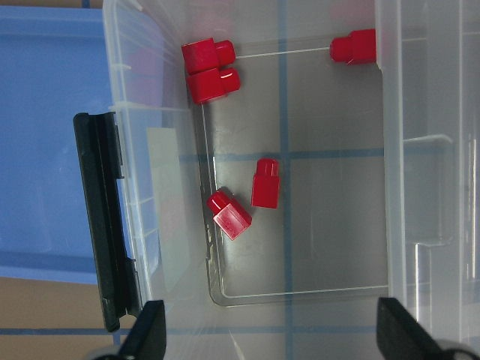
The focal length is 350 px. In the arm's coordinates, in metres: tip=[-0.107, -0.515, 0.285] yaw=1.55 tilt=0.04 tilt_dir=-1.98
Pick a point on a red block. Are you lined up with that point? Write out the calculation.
Red block: pixel (265, 189)
Where the gripper would land: (262, 209)
Gap right in the picture: about 0.004 m
Gap up in the picture: about 0.024 m
Picture right, in the arm's axes = (cos(yaw), sin(yaw)) = (cos(1.55), sin(1.55)) = (0.021, 1.000)
Picture up, in the arm's axes = (-sin(yaw), cos(yaw)) = (-1.000, 0.021)
Move = gap right * picture right + gap up * picture up = 0.004 * (0.021, 1.000) + 0.024 * (-1.000, 0.021) = (-0.024, 0.005) m
New position = tip + move = (-0.107, -0.515) + (-0.024, 0.005) = (-0.131, -0.510) m
Length of the move = sqrt((-0.024)^2 + 0.005^2) = 0.025 m
Lined up (within 0.02 m)? 0.025 >= 0.02, so no
